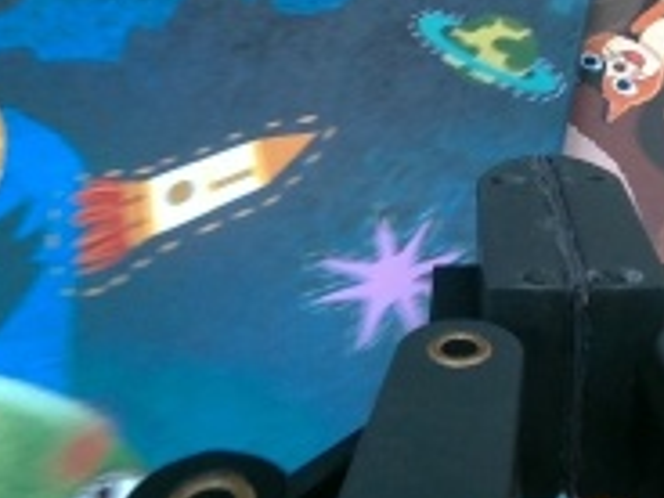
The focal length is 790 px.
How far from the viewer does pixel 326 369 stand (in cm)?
10.2

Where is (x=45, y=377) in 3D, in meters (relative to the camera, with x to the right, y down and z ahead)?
(-0.036, 0.016, 0.112)

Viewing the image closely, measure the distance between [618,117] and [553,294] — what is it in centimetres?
7.0

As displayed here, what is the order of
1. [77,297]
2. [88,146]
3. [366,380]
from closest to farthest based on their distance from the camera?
[366,380]
[77,297]
[88,146]

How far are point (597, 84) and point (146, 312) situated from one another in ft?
0.271

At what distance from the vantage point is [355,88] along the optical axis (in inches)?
5.35

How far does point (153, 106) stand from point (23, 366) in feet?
0.172

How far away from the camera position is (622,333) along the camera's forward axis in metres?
0.071

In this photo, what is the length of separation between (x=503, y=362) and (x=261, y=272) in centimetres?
5.4

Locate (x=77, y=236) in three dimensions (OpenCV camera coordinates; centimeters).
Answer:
(-3.8, -0.2, 12.9)

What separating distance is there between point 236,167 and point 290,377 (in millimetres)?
42

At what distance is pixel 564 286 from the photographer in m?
0.073

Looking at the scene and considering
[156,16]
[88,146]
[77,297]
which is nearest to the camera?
[77,297]

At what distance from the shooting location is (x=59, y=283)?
0.124 metres

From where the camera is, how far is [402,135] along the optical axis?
0.413ft

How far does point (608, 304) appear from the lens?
0.232 ft

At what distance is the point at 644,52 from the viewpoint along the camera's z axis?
13.6 centimetres

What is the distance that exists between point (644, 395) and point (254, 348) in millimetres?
53

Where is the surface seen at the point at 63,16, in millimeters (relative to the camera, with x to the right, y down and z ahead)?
(-55, -49, 171)

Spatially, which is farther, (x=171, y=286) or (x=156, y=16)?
(x=156, y=16)

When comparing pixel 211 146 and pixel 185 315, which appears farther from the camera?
pixel 211 146

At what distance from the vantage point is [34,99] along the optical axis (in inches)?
6.17
